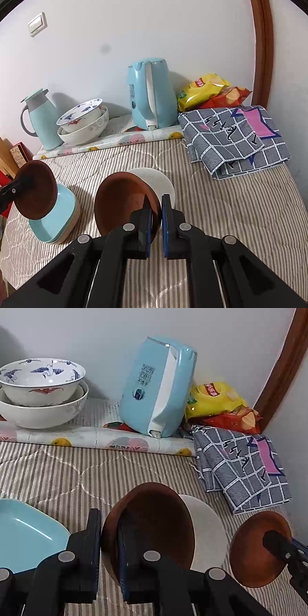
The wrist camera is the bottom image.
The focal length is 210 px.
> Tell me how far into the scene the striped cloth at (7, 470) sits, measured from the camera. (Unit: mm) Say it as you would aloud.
two hundred eighty-five millimetres
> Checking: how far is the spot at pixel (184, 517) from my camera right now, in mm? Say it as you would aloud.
one hundred forty-one millimetres
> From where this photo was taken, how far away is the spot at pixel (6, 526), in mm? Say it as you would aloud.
two hundred fourteen millimetres
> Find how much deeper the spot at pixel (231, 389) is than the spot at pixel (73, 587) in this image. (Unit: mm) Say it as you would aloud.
four hundred fifty-five millimetres
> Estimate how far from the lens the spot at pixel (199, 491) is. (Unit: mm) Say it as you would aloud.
four hundred seven millimetres
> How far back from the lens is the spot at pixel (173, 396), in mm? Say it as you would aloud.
three hundred forty millimetres
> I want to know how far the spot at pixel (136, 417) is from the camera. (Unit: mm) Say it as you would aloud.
four hundred thirty-two millimetres
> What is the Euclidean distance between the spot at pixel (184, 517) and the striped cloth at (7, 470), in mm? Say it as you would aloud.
two hundred ninety-six millimetres
